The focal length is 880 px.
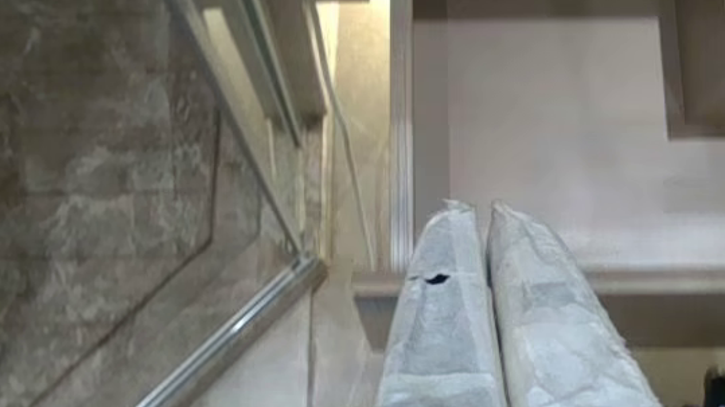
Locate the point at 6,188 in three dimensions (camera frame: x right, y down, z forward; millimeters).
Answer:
(-410, -13, 1016)

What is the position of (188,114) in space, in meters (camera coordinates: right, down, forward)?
(-0.208, -0.101, 1.051)

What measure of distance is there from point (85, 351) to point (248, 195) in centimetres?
25.0

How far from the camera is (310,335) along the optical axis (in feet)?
3.190

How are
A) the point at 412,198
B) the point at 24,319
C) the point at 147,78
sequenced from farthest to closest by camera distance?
1. the point at 147,78
2. the point at 24,319
3. the point at 412,198

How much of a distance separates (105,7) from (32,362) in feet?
1.441

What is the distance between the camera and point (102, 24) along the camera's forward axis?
1.090 m

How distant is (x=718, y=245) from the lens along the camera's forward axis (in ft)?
2.432

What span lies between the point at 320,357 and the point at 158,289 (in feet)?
0.643

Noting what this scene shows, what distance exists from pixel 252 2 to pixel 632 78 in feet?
1.132

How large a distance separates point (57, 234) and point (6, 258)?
0.060m

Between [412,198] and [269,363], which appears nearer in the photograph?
[412,198]

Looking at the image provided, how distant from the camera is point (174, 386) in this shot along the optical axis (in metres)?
0.908

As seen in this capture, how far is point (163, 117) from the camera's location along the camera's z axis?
3.448 feet

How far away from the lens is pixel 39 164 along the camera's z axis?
1.028 meters

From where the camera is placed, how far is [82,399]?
3.031 feet

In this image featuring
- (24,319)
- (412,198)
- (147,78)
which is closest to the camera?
(412,198)

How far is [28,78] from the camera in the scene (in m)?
1.068

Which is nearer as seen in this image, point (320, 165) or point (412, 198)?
point (412, 198)

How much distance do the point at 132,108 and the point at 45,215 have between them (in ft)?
0.531

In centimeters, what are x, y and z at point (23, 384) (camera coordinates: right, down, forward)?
(-36.6, 19.7, 93.1)

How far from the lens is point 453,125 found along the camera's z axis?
0.784m
